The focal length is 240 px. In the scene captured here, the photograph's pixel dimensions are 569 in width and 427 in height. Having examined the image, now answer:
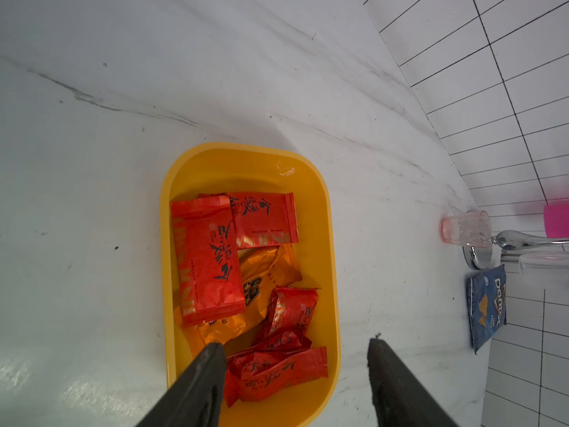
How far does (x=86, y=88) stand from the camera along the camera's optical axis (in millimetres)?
195

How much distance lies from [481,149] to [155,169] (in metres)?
0.680

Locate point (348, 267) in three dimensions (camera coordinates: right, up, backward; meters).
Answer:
(0.100, -0.079, -0.378)

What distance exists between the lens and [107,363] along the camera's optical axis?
19.4 cm

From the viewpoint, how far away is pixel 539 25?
1.188 ft

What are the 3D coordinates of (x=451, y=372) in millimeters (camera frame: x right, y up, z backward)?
(401, -358, -582)

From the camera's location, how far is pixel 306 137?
0.340m

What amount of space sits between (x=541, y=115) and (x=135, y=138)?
68.0 cm

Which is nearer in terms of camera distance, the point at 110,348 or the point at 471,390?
the point at 110,348

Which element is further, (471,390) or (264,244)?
(471,390)

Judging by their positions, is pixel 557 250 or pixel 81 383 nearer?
pixel 81 383

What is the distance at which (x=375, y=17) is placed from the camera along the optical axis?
1.412ft

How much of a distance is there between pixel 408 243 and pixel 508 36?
0.357 meters

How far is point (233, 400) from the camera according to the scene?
0.728 feet

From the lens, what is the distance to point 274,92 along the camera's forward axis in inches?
12.24

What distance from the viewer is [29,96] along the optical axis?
17.5cm

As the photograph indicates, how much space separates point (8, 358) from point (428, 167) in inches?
26.75

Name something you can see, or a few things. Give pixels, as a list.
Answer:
- storage box (232, 147)
